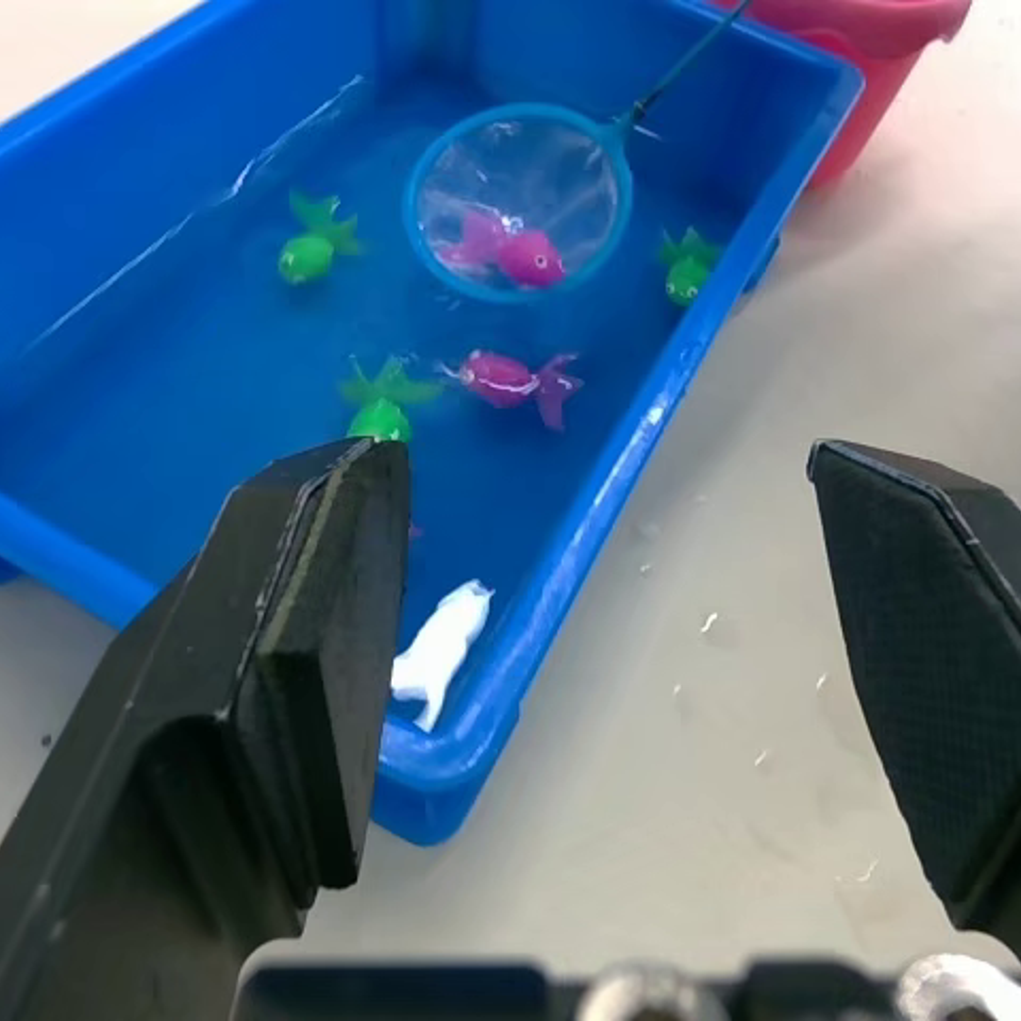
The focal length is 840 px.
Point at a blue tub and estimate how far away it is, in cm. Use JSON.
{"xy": [143, 313], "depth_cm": 25.8}
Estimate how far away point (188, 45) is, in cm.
24.0
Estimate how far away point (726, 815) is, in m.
0.24
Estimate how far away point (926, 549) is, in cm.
7.1
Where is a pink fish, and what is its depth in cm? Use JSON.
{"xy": [526, 256], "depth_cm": 25.4}
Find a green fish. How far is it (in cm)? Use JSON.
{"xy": [309, 256], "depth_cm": 27.9}
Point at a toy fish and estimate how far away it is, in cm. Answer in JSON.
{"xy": [503, 381], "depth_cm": 26.1}
